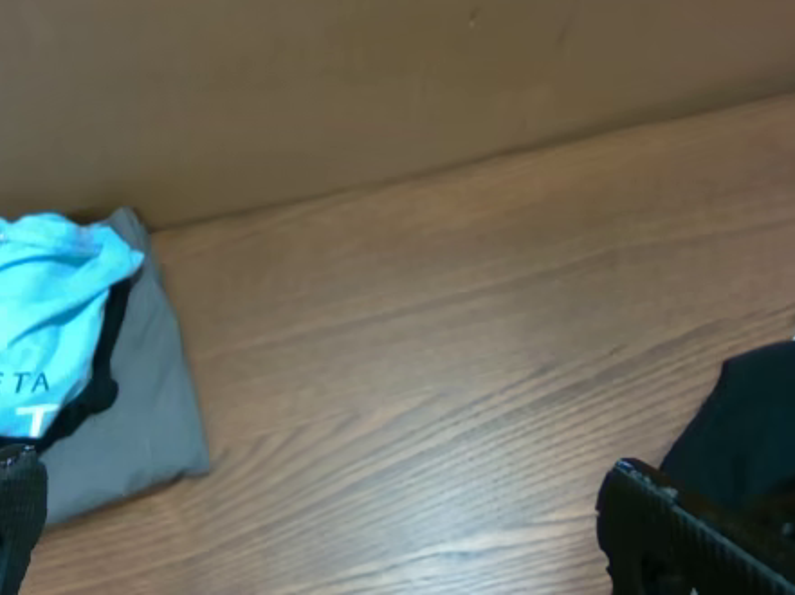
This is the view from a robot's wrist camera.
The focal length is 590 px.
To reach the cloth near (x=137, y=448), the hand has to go left.
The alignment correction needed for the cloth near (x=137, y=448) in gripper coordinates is 0.15 meters to the left and 0.25 meters down.
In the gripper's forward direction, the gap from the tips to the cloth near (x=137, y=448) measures 0.28 meters.
